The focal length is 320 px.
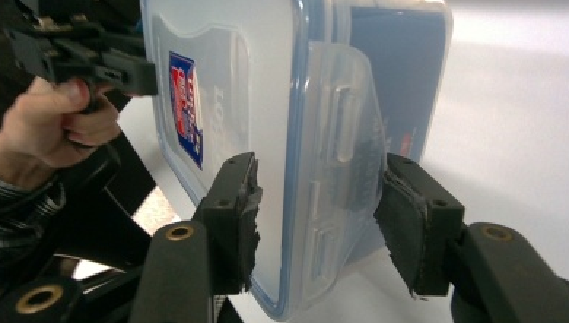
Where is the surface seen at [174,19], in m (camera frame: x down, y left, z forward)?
(-0.088, 0.068, 0.197)

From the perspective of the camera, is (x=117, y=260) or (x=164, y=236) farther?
(x=117, y=260)

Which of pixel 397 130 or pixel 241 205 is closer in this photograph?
pixel 241 205

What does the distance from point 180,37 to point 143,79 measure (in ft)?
0.132

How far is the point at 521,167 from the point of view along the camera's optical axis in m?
0.156

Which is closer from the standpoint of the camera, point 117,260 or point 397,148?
point 397,148

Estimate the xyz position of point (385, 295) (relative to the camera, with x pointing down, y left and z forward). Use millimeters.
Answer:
(70, -53, 165)

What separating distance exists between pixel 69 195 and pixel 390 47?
413 millimetres

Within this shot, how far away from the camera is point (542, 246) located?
0.452 feet

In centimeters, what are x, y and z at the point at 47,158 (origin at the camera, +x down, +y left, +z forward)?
(-0.3, 21.6, 29.1)

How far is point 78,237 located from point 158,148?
169 mm

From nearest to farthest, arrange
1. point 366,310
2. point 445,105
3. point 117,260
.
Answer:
1. point 366,310
2. point 445,105
3. point 117,260

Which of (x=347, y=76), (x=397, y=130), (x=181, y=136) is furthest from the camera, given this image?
(x=181, y=136)

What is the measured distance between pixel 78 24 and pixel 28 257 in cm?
27.7

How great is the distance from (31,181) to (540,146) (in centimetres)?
40.7

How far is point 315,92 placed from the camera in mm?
81

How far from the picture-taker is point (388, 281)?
16.7 cm

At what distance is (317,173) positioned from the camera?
0.091 metres

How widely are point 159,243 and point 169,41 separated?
0.180 metres

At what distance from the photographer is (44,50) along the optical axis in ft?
0.688

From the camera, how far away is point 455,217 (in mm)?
72

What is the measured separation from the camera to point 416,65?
0.108 meters

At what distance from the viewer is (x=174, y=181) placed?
32.3cm
